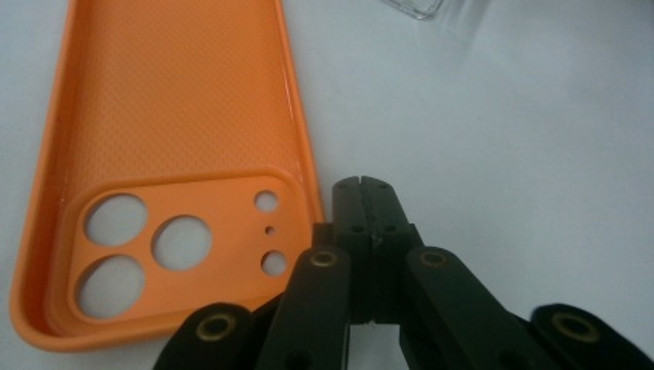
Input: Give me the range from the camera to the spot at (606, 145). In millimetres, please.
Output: Somewhere near 157 millimeters.
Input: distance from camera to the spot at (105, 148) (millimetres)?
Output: Its depth is about 108 millimeters.
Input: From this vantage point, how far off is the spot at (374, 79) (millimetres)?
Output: The spot at (374, 79) sits about 144 millimeters away.
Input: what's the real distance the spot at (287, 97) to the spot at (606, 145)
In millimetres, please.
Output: Around 151 millimeters, point to point.
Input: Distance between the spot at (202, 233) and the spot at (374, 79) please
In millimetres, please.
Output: roughly 95 millimeters
